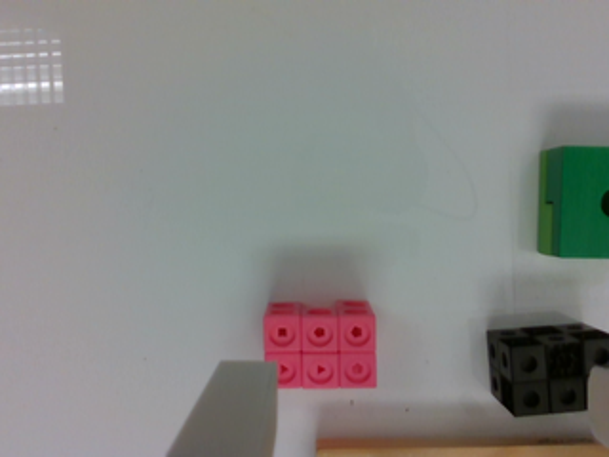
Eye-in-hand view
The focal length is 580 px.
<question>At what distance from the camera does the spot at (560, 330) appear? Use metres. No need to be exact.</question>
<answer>0.33 m.</answer>
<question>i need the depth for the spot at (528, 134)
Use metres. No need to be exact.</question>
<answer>0.34 m.</answer>
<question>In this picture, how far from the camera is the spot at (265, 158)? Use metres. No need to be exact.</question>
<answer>0.34 m.</answer>
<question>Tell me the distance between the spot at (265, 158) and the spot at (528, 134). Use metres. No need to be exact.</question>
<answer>0.15 m.</answer>
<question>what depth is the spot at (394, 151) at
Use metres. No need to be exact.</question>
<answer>0.34 m.</answer>
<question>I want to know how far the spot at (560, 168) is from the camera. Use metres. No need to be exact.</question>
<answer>0.31 m.</answer>
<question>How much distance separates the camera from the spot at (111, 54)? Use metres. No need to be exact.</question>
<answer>0.33 m.</answer>
